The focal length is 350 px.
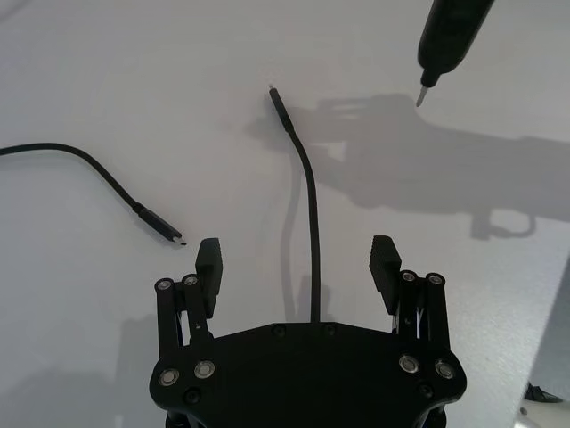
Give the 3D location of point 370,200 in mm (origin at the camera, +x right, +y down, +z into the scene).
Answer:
(61, -11, 248)

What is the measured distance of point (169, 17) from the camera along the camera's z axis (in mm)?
322

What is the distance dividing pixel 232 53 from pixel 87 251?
20.4 cm

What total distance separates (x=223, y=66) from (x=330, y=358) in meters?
0.266

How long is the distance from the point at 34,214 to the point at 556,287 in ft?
1.127

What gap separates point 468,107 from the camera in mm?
306

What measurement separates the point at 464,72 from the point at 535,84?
0.070m

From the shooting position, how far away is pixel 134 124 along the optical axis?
0.256m

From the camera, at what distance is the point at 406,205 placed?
0.821 ft

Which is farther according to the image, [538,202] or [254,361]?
[538,202]

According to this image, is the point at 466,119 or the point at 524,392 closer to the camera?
the point at 524,392

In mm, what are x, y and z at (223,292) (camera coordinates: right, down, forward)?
(-35, 45, 204)

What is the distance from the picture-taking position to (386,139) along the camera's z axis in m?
0.278

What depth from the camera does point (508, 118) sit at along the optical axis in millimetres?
305

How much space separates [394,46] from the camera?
336 millimetres

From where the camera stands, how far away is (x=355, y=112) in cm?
28.8

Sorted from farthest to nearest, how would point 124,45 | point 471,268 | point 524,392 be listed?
1. point 124,45
2. point 471,268
3. point 524,392

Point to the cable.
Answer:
[310, 179]
